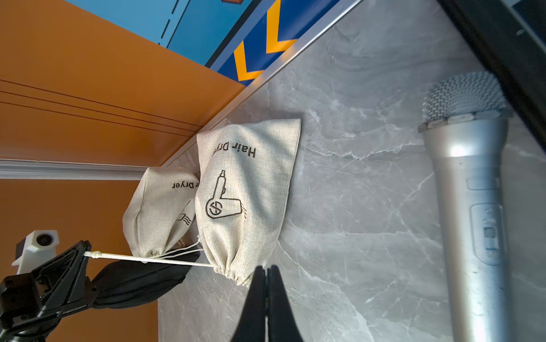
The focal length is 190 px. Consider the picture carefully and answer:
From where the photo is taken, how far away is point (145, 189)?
0.37 metres

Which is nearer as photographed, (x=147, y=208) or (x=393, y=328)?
(x=393, y=328)

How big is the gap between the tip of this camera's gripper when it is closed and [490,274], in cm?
15.2

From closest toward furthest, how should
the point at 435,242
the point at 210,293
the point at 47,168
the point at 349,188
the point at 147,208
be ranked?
1. the point at 435,242
2. the point at 349,188
3. the point at 147,208
4. the point at 210,293
5. the point at 47,168

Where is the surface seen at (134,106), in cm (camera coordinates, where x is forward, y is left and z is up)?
(42.1, 29.2, 12.3)

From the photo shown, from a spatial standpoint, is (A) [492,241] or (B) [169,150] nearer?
(A) [492,241]

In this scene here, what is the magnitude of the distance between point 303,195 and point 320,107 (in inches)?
4.57

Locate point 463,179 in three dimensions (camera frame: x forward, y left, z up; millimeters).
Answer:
(135, -140, -9)

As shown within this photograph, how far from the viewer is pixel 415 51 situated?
18.9cm

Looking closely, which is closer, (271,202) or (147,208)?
(271,202)

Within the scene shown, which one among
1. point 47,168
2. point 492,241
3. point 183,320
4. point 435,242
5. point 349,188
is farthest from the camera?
point 47,168

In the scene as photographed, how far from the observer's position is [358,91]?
0.742 ft

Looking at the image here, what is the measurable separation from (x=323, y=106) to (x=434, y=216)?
163 mm

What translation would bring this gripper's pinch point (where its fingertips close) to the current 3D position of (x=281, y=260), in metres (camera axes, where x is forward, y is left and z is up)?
(0.196, -0.022, -0.082)

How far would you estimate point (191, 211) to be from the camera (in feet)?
1.53

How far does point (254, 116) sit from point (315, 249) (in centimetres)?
23.3

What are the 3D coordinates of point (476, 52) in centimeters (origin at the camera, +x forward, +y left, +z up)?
(15.5, -17.0, 8.7)

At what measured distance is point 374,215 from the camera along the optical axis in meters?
0.21

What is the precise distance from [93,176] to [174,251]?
0.48 meters

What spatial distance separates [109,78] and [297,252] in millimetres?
419

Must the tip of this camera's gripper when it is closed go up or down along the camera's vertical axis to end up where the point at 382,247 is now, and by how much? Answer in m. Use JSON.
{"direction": "down", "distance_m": 0.028}

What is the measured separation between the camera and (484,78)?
0.13 m

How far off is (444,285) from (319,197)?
13.5 centimetres

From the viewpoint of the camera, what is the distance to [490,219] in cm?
12.7

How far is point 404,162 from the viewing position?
0.19 metres

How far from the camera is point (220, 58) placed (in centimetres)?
33.8

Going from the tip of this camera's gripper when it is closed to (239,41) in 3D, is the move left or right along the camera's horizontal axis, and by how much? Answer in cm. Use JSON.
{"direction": "left", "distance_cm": 4.5}
